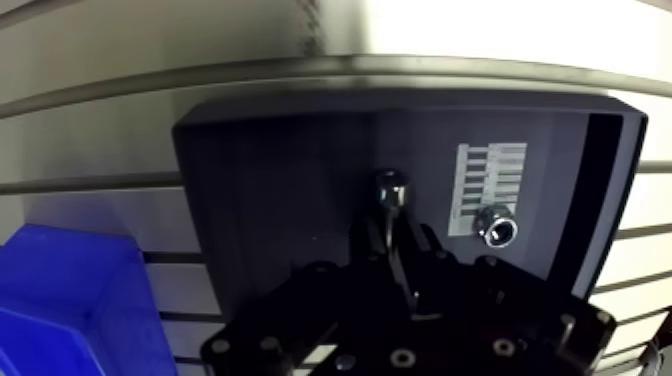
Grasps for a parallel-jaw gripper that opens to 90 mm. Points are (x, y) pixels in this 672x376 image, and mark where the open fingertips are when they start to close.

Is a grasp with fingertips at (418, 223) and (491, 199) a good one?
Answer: No

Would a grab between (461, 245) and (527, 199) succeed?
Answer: Yes

